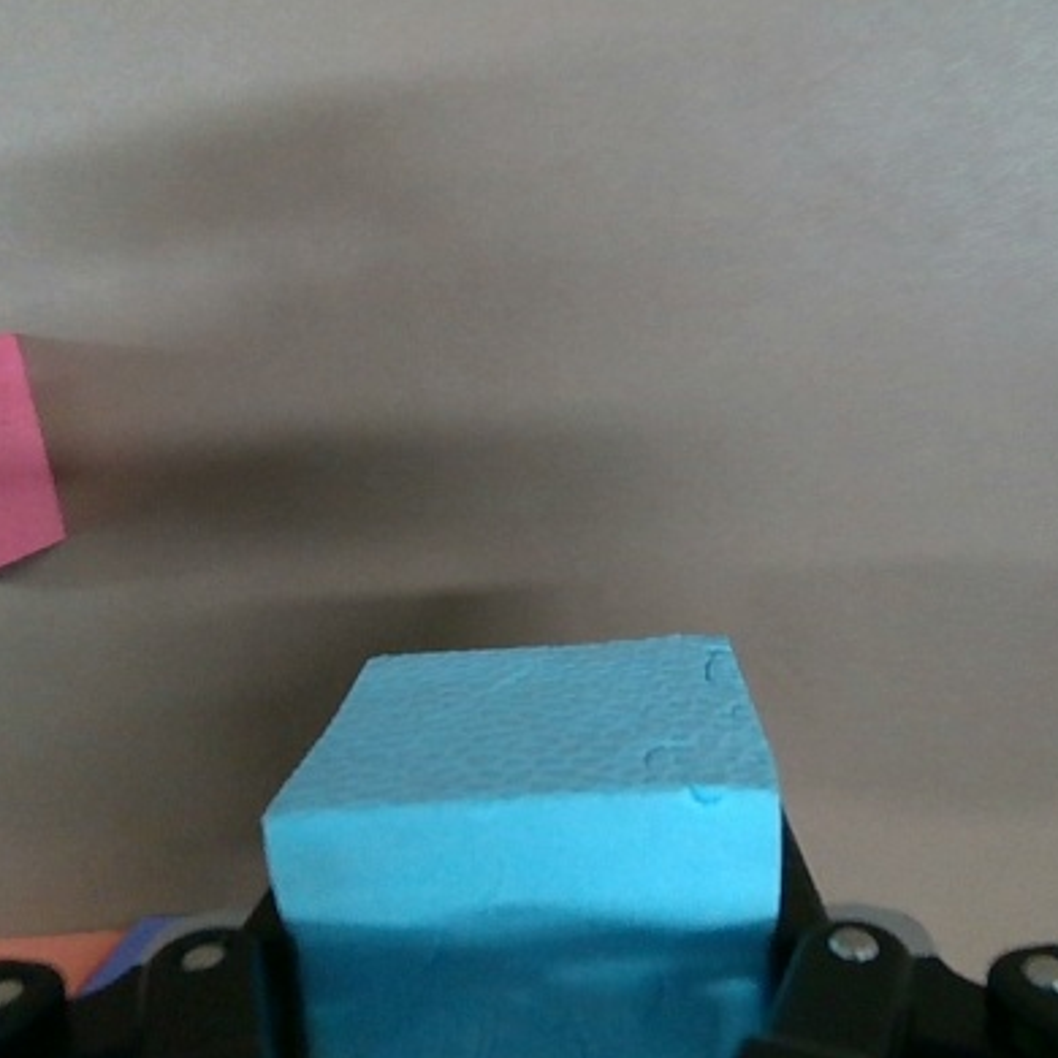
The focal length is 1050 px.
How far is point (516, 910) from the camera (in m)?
0.118
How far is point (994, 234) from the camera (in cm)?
26.8
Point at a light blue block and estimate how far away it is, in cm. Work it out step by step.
Pixel: (524, 845)
Opposite edges: (272, 870), (779, 870)
Size in the image = 779 - 272 = 507 px
Physical size ≈ 5.8 cm
Depth = focal length × physical size / size in the image = 1050 × 5.8 / 507 = 12.0 cm
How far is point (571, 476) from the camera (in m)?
0.285
